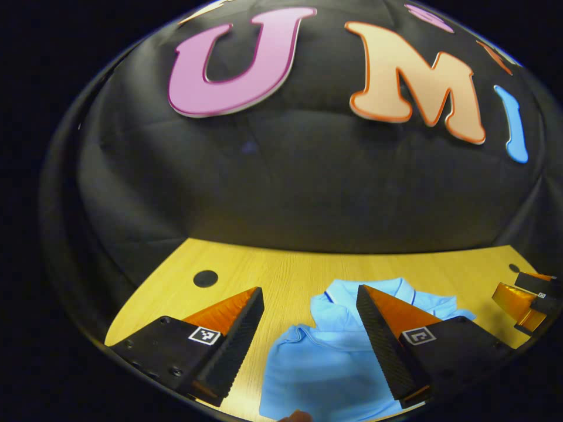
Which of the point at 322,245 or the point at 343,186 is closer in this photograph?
the point at 343,186

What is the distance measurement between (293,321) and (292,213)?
21.4cm

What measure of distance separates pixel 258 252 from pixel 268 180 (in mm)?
183

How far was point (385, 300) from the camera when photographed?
0.323 ft

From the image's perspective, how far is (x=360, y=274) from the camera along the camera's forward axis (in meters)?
0.318

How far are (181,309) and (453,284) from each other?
51.9cm

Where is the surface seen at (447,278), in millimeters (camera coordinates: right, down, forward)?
(338, 162, 250)

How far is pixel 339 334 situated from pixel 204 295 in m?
0.233

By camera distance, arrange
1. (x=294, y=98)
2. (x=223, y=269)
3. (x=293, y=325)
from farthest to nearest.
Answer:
(x=223, y=269) > (x=294, y=98) > (x=293, y=325)

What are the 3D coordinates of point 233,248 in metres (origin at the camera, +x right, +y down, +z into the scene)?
(-0.114, 0.096, 0.416)

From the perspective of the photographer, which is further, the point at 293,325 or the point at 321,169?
the point at 321,169

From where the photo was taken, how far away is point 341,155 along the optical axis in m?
0.282

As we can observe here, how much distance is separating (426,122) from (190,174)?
454mm

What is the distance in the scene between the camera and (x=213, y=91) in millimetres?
253

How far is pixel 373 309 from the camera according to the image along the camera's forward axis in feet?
0.320

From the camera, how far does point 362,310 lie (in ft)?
0.378

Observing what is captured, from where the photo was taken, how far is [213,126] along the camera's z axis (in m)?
0.288

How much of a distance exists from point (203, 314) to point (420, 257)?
0.441m

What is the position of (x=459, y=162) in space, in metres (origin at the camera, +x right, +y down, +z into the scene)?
(0.341, -0.115, 0.231)

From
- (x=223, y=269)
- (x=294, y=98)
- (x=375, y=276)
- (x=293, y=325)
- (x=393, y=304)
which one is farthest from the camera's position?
(x=223, y=269)

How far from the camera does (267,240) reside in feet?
1.291

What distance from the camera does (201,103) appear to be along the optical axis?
26.6 cm
